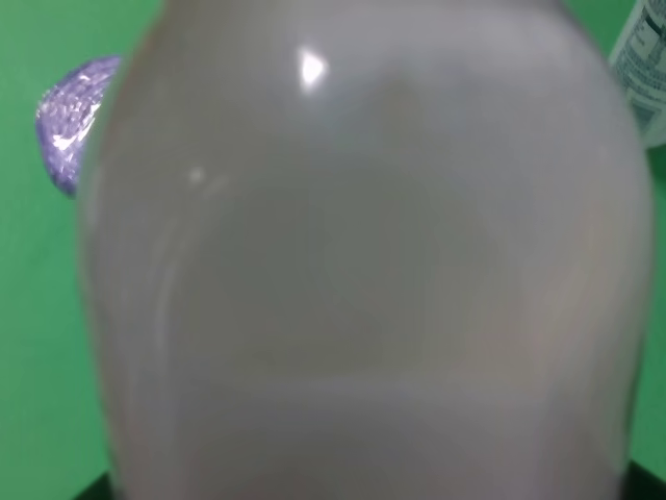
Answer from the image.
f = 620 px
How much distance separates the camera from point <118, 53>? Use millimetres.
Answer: Around 383 mm
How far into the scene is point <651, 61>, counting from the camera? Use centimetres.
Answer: Around 26.1 cm
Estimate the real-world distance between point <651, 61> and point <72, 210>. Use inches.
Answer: Around 11.5 in
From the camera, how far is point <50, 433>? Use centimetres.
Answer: Around 29.2 cm
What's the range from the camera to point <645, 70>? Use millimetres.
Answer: Around 268 mm
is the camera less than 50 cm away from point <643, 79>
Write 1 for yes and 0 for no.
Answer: 1
